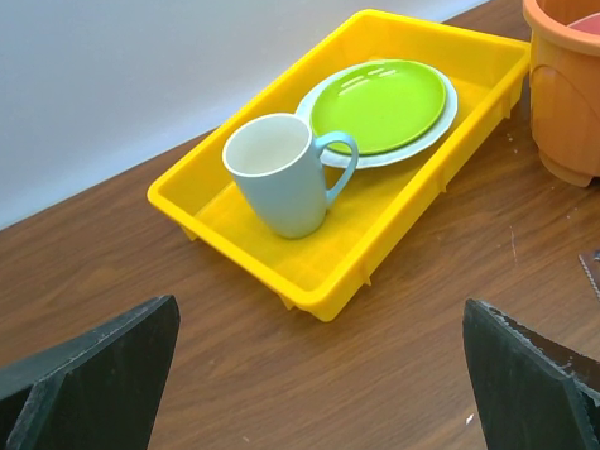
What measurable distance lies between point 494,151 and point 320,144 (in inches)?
7.76

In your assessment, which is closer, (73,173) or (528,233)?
(528,233)

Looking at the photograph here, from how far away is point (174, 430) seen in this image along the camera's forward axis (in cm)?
41.2

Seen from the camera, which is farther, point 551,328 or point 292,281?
point 292,281

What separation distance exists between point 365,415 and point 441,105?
0.31 m

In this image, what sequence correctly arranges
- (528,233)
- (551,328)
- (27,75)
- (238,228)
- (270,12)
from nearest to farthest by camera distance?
(551,328) < (528,233) < (238,228) < (27,75) < (270,12)

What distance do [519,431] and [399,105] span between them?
0.47 meters

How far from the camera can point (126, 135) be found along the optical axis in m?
0.67

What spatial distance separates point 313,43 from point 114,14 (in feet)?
0.82

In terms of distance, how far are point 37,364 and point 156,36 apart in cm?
57.5

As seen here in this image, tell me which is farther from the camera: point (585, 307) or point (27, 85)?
point (27, 85)

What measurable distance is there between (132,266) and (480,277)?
36.1 cm

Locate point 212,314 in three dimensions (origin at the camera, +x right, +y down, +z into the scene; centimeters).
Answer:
(-8.2, 8.5, 47.5)

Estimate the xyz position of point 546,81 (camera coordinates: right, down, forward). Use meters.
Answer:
(0.199, -0.116, 0.380)

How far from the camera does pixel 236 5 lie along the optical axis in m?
0.61

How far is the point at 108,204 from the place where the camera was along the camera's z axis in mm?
625

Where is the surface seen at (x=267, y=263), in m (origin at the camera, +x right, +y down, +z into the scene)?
(-0.031, 0.038, 0.490)

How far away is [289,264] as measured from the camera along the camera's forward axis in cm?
48.3

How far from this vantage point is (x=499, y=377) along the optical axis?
0.360 ft

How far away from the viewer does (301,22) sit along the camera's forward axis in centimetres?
65.1

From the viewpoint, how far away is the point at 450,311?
15.94 inches

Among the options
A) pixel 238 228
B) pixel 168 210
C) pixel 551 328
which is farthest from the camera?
pixel 238 228

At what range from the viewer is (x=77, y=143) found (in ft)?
2.15
